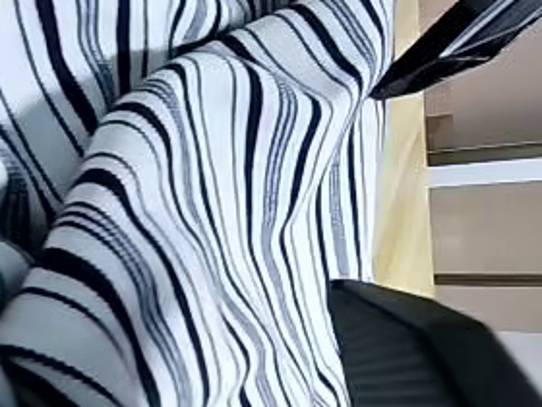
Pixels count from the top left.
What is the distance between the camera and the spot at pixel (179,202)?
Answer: Looks like 0.109m.
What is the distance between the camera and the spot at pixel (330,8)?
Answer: Looks like 0.179m.
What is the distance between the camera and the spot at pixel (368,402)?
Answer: Looks like 0.083m.
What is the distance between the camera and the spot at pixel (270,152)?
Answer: Looks like 0.142m.
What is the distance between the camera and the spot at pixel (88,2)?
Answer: Looks like 0.118m.
